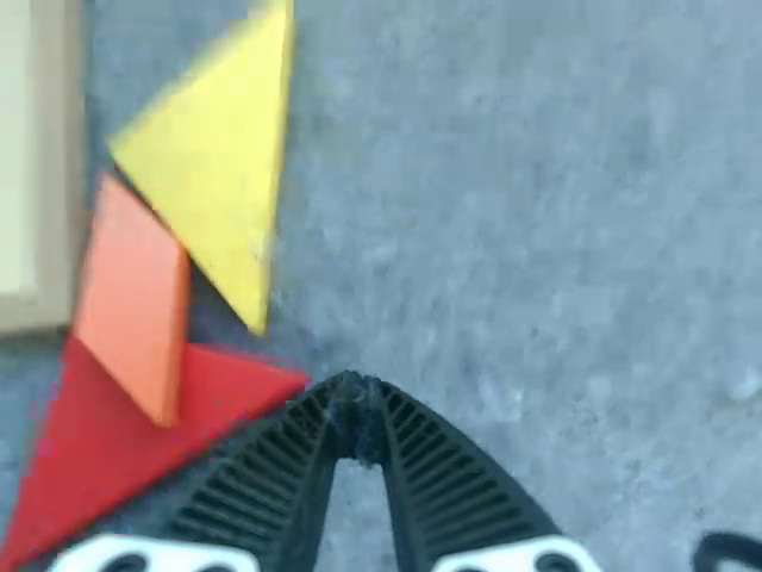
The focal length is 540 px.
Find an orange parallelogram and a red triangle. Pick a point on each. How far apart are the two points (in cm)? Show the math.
Orange parallelogram: at (132, 299), depth ≈ 15.0 cm
Red triangle: at (72, 478), depth ≈ 14.6 cm
Gap across the image ≈ 5.0 cm
Depth gap = 15.0 − 14.6 = 0.4 cm
Total distance = √(gap across the image² + depth gap²) = √(5.0² + 0.4²) = 5.0 cm
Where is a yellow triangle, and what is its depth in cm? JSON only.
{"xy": [228, 156], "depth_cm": 16.1}
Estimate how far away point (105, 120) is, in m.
0.173
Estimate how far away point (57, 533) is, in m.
0.143
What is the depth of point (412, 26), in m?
0.171
